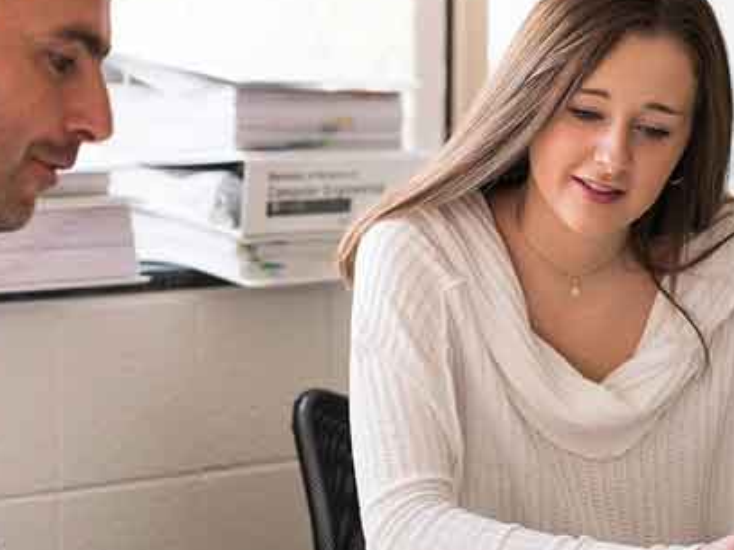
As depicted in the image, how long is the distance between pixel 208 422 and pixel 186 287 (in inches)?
8.0

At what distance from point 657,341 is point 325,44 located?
110 centimetres

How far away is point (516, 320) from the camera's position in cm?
233

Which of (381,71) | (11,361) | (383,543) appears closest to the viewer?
(383,543)

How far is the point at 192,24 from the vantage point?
313cm

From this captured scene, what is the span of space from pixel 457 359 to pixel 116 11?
1.00m

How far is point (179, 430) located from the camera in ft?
9.43

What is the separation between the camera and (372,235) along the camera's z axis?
235cm

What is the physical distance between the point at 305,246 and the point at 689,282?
69 centimetres

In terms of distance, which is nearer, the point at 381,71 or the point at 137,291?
the point at 137,291

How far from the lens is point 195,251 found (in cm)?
289

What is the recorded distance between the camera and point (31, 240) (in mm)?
2648

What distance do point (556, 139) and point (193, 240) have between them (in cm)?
73

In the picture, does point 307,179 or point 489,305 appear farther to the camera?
point 307,179

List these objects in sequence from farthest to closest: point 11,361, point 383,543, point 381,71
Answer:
point 381,71 > point 11,361 > point 383,543

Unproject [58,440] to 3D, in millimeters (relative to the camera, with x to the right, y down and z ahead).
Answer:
(-419, 226, 2723)

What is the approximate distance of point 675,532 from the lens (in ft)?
7.82

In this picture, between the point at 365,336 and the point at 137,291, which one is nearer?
the point at 365,336

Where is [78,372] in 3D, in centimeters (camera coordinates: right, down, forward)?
(-39, 13, 274)

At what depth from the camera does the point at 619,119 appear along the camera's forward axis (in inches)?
91.0

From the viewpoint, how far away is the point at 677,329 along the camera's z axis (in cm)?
240

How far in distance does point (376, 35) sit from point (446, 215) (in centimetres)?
99

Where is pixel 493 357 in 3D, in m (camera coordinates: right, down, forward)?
(0.14, 0.10, 2.31)
